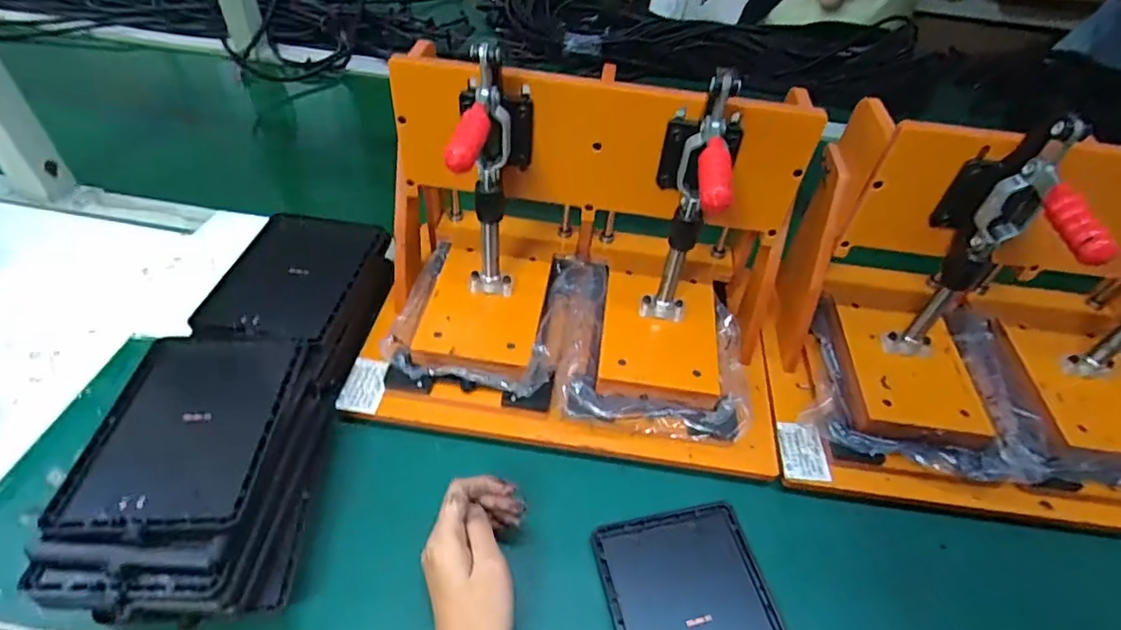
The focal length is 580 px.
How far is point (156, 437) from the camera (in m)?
0.400
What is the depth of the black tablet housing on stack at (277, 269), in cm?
54.0
